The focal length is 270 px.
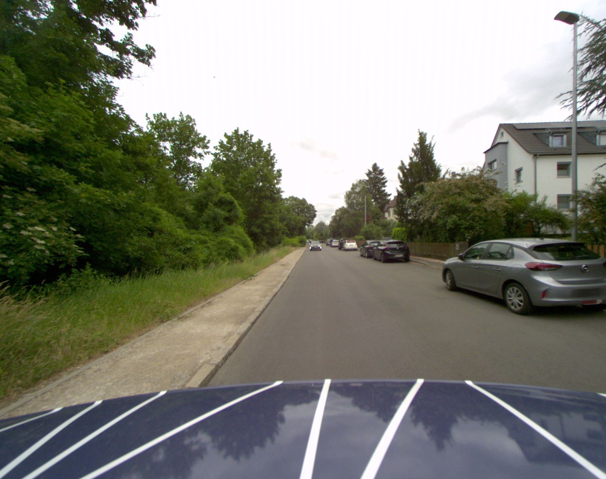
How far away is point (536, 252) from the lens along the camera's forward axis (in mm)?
4694

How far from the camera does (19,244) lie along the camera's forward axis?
5.36m

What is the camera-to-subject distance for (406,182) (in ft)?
63.3

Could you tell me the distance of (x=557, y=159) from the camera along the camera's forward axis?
69.6 ft

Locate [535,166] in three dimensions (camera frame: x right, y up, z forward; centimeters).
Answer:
(1976, 614, 2146)

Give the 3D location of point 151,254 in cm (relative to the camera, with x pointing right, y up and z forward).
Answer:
(-514, -51, 999)

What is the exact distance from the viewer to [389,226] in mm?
40584

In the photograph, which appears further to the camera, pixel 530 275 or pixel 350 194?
pixel 350 194

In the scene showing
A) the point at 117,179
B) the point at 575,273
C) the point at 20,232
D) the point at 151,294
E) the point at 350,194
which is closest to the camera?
the point at 575,273

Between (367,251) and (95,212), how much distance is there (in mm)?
18049

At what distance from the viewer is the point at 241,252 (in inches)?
718

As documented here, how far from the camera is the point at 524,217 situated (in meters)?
18.5

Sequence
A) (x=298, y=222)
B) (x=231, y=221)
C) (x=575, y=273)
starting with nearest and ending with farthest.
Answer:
(x=575, y=273) → (x=231, y=221) → (x=298, y=222)

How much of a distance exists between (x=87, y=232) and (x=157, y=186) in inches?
484

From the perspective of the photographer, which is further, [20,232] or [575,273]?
[20,232]

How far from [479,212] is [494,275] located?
9791 millimetres

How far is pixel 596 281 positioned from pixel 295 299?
255 inches

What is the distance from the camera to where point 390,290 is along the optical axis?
326 inches

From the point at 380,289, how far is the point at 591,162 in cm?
2618

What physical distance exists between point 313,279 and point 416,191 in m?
12.1

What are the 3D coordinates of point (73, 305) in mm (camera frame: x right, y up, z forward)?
(-4347, -1262, 5690)

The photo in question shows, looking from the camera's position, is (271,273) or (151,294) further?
(271,273)

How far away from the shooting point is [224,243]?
17.7 metres
